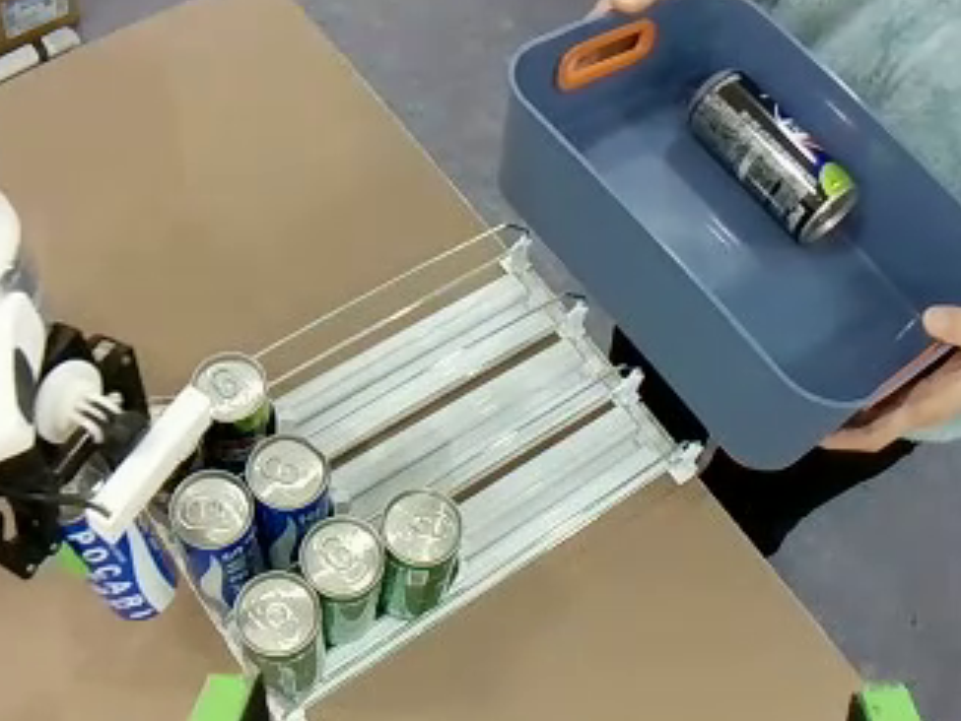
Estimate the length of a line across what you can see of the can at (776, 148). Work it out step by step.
Actual size: about 5.2 cm
Edge pixels: (742, 182), (797, 128)
Size in pixels = sqrt((797 - 742)^2 + (182 - 128)^2) = 77 px
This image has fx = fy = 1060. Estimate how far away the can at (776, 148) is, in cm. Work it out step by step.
Depth = focal length * actual size / size in pixels = 1060 * 5.2 / 77 = 71.6 cm
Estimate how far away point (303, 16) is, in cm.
100.9
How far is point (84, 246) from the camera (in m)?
0.851
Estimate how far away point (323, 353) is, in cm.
84.3
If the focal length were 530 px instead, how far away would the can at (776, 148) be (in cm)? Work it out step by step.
Depth = focal length * actual size / size in pixels = 530 * 5.2 / 77 = 35.8 cm
